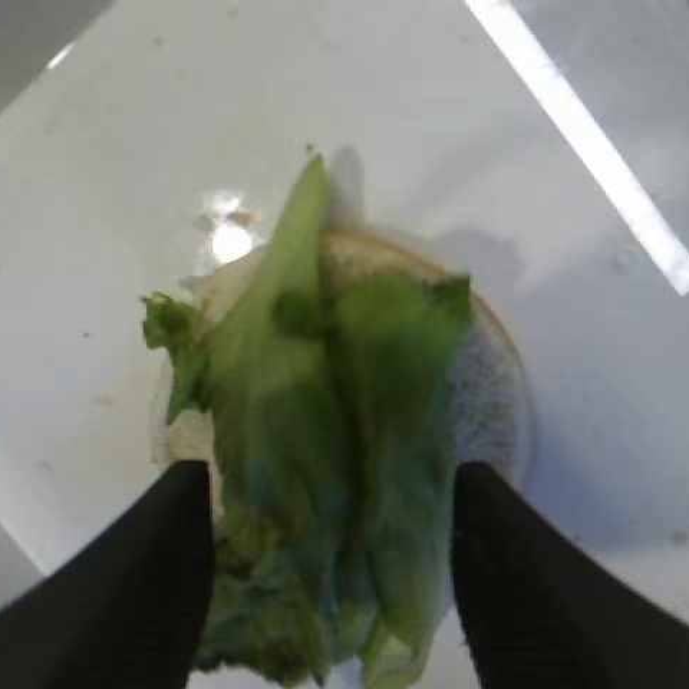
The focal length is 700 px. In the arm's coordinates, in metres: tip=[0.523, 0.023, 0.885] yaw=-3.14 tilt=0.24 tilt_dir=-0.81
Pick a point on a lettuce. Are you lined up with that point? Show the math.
Lettuce: at (330, 432)
Spot straight below the gripper: (341, 491)
Error right in the image ≈ -0.003 m
Error up in the image ≈ 0.009 m
Image right, in the arm's axes = (cos(yaw), sin(yaw)) = (cos(-3.14), sin(-3.14)) = (-1.000, -0.002)
Image up, in the arm's axes = (-sin(yaw), cos(yaw)) = (0.002, -1.000)
Move = error right · image right + error up · image up = -0.003 · (-1.000, -0.002) + 0.009 · (0.002, -1.000) = (0.003, -0.009) m
Target = tip + move = (0.523, 0.023) + (0.003, -0.009) = (0.526, 0.014) m
Length of the move = √(0.003² + (-0.009)²) = 0.009 m
Lined up (within 0.02 m)? 0.009 < 0.02, so yes
